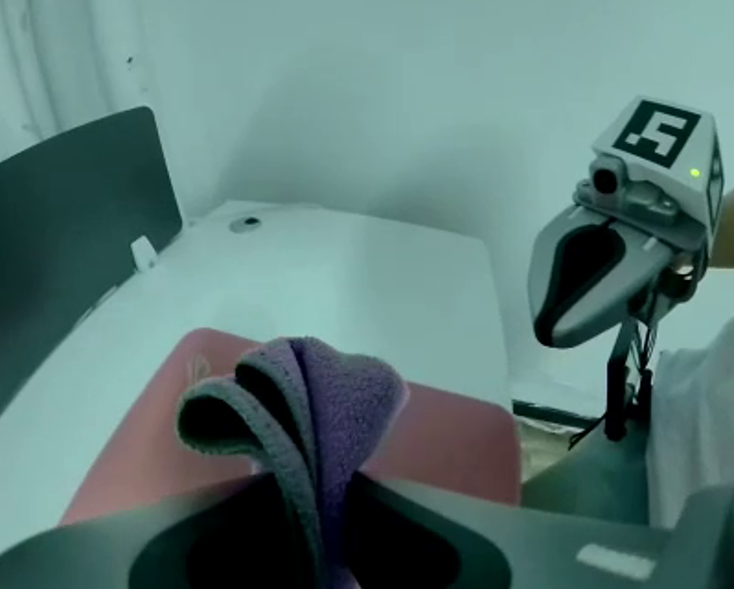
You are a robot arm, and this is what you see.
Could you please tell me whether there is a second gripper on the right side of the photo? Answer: Yes, there is.
Under 40 inches from the camera, the point at (355,148)? Answer yes or no. Answer: yes
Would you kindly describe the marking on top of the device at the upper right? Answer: A black and white square marker.
Could you check which is nearer to the camera, the point at (357,440) or the point at (214,135)? Answer: the point at (357,440)
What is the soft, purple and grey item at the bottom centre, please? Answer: A folded cloth.
how far is the cloth at (309,400) from the point at (412,126) in real life
Give it in inches. Answer: approximately 22.9 inches
What is the depth value of the cloth at (309,400), in inches? Answer: approximately 3.7 inches
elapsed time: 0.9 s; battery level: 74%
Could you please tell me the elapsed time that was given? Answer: 0.9 s
